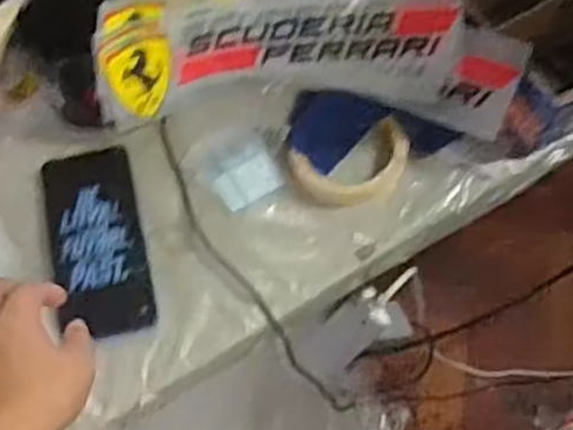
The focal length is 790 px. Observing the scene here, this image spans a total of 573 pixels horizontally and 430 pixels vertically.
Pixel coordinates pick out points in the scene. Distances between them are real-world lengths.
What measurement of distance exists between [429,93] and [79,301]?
327 mm

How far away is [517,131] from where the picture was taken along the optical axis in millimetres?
667

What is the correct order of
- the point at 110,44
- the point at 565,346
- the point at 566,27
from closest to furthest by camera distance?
the point at 110,44 < the point at 566,27 < the point at 565,346

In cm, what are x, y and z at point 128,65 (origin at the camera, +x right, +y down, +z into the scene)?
(-12.8, -12.1, 64.1)

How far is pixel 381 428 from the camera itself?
50.92 inches

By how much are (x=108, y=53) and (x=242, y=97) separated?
0.414 ft

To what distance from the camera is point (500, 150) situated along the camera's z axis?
2.227 ft

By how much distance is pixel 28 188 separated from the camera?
66.5 centimetres

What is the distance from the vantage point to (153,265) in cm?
62.7

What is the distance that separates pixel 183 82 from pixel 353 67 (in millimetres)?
147

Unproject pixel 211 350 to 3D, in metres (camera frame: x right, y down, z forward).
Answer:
(-0.058, 0.105, 0.605)

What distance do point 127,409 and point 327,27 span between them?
1.177 feet

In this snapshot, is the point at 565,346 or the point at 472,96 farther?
the point at 565,346

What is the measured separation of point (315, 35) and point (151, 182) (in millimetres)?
190

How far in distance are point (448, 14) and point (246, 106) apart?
0.18 m

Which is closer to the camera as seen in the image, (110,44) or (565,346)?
(110,44)

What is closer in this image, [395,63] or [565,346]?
[395,63]

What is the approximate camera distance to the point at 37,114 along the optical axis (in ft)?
2.25

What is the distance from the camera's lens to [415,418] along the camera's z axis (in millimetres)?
1306

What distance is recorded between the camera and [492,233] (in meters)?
1.51

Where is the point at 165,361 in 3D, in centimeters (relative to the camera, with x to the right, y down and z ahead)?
(-9.2, 11.2, 59.6)

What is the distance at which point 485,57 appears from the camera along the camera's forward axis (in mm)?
623

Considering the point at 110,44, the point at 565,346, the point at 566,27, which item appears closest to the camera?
the point at 110,44
